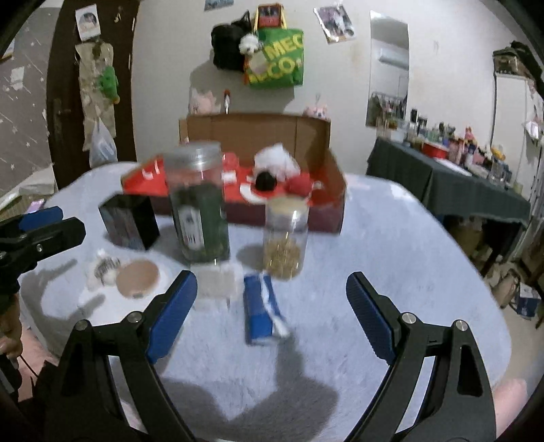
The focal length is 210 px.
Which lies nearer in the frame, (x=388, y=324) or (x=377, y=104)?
(x=388, y=324)

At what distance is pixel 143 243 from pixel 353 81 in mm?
1381

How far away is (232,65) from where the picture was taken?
3.201ft

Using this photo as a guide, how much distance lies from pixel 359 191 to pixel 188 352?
42.2 cm

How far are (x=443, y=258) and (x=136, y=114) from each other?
1.920 m

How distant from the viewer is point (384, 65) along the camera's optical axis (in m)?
0.935

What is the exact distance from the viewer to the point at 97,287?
0.168m

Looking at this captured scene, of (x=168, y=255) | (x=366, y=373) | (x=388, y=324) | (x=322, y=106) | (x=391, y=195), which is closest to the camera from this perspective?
(x=388, y=324)

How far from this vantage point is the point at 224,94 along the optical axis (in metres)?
1.166

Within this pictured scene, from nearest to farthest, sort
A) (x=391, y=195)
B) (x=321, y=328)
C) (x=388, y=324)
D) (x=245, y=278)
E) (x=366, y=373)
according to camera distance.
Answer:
(x=388, y=324)
(x=366, y=373)
(x=321, y=328)
(x=245, y=278)
(x=391, y=195)

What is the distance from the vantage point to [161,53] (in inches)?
40.32

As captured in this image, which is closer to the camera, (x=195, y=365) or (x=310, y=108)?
(x=195, y=365)

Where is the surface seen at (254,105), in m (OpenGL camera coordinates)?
(-0.105, 0.717, -1.213)

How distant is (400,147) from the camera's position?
0.906 meters

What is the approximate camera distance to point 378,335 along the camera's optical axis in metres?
0.067

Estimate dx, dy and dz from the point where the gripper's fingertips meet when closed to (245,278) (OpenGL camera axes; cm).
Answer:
(-2.7, -2.5, -7.5)

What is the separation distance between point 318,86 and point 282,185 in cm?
105.0

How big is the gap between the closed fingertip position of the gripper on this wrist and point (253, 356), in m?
0.072

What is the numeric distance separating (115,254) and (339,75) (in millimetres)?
1390

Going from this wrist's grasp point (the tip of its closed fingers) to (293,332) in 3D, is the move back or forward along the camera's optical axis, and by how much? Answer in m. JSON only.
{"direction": "forward", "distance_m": 0.026}

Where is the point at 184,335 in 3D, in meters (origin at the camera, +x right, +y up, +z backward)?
(-0.072, -0.099, -0.146)

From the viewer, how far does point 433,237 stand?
10.98 inches

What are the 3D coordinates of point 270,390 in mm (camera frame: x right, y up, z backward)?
(0, -122, -110)

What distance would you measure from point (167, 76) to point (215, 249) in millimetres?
1555

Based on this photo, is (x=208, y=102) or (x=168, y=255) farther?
(x=208, y=102)

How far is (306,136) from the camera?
457mm

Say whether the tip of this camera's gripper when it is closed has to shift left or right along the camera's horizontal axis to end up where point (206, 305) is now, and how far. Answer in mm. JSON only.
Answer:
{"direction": "left", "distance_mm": 60}
